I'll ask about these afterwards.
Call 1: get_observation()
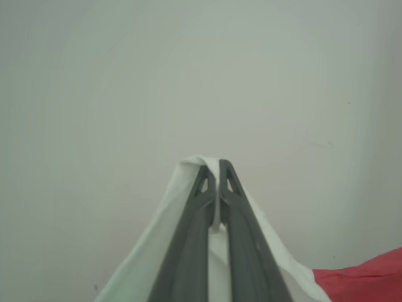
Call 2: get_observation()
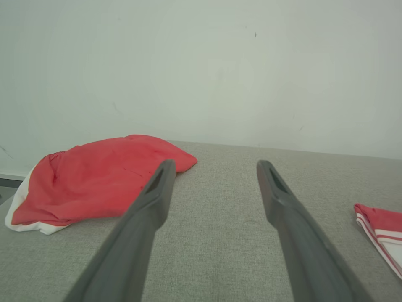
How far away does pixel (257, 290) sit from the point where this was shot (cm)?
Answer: 19.4 centimetres
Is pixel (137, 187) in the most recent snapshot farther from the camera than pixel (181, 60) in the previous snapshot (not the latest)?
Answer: nope
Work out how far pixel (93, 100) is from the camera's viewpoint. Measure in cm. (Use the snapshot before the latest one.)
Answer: 27.1 centimetres
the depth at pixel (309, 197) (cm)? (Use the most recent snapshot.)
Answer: 30.2 centimetres
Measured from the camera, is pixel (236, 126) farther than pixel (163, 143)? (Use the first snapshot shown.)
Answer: yep
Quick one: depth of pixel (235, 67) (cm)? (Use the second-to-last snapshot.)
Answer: 41.6 centimetres
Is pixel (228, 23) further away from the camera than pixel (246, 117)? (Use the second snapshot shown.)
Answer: nope
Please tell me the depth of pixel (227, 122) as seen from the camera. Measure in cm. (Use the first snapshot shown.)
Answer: 38.4 centimetres
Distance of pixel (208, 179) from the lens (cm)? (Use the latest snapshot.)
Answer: 33.5 centimetres
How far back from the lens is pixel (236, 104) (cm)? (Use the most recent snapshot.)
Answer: 61.1 centimetres
